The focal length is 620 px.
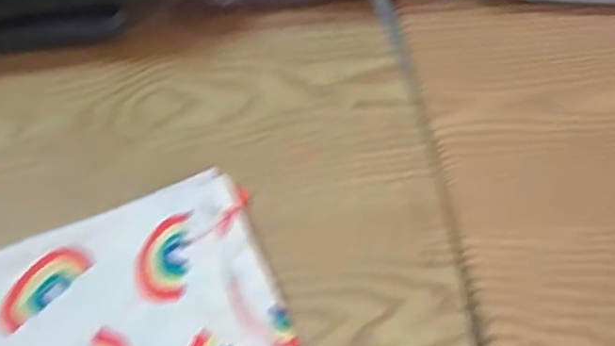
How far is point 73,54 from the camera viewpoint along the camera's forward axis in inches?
19.71

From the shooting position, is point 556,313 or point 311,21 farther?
point 311,21

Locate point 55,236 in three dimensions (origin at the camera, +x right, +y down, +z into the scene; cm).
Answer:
(-15.6, 3.6, 40.0)

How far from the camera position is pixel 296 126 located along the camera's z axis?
0.465 metres

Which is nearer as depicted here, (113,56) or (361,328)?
(361,328)

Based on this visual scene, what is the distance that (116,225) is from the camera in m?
0.404

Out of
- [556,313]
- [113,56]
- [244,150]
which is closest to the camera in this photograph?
[556,313]

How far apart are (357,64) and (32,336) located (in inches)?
11.69

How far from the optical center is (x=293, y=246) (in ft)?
1.336

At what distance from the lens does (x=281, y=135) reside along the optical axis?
0.460m

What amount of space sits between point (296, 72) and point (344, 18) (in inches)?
3.11

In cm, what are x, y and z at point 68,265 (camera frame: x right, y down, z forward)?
(-14.2, 5.2, 38.7)

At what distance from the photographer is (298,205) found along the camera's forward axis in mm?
425

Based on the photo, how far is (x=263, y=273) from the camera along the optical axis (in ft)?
1.233

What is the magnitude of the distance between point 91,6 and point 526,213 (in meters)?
0.365

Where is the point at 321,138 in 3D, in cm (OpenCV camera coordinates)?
(1.1, -2.8, 45.9)

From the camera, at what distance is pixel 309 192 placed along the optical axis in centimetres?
43.2

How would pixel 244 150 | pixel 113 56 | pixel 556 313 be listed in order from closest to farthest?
pixel 556 313 → pixel 244 150 → pixel 113 56

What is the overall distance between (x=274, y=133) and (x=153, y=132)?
0.292ft

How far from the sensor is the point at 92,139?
458 mm

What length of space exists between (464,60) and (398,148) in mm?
106

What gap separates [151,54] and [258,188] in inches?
6.22
